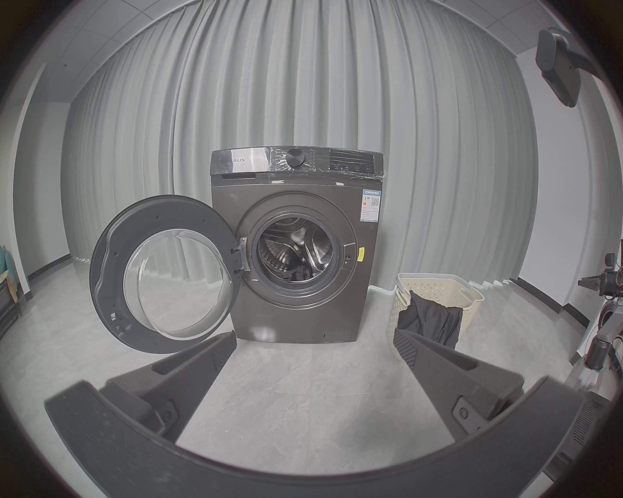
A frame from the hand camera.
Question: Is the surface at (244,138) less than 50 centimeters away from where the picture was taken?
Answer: nope

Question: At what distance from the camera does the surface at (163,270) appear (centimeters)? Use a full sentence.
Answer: From the viewpoint of this photo, the surface at (163,270) is 122.4 centimeters away.

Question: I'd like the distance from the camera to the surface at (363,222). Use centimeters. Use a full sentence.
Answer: The depth at the surface at (363,222) is 57.2 centimeters.

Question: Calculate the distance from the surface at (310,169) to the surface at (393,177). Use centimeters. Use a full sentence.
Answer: The direct distance between the surface at (310,169) and the surface at (393,177) works out to 78.6 centimeters.

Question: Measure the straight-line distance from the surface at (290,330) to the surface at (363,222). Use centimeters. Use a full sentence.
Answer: The surface at (290,330) and the surface at (363,222) sit about 56.6 centimeters from each other.

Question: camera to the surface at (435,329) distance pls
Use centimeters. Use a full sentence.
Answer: The photo places the surface at (435,329) at a depth of 49.4 centimeters.

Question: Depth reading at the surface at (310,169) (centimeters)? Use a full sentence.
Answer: Relative to the camera, the surface at (310,169) sits at a depth of 50.3 centimeters.

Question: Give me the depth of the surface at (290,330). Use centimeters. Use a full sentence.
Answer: The distance between the camera and the surface at (290,330) comes out to 72.3 centimeters.

